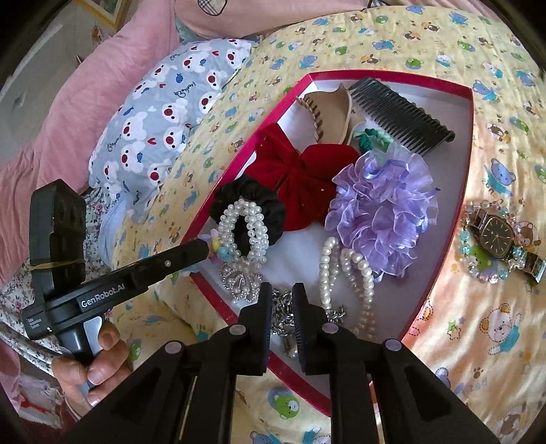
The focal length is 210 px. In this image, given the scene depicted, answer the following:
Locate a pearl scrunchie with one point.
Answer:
(242,227)

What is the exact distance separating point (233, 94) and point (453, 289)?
48.8 cm

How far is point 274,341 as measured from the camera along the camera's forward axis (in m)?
0.145

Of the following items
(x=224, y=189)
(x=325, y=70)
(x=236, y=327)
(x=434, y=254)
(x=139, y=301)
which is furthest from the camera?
(x=139, y=301)

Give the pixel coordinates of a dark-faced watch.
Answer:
(498, 236)

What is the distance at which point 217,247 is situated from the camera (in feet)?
0.607

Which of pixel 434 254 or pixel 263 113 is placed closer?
pixel 434 254

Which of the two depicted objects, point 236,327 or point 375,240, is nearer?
point 236,327

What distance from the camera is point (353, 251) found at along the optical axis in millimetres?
116

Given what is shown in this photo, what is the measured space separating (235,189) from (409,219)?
0.149 metres

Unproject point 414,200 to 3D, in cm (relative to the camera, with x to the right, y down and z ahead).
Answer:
(7.3, -1.8, 9.4)

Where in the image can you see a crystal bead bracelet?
[477,266]

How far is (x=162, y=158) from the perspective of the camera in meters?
0.385

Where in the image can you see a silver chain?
(283, 318)

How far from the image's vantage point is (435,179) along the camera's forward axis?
11.9 cm

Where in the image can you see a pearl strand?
(362, 270)

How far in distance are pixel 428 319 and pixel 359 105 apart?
20.9 centimetres

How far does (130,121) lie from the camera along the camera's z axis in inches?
13.17

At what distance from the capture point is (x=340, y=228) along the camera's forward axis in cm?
12.5

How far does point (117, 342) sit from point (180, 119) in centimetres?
44.3

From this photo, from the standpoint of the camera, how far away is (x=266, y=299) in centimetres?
10.3

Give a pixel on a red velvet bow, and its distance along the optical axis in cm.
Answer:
[300, 167], 17.4 cm

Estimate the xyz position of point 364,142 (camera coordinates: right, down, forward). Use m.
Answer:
(0.076, -0.079, 0.159)
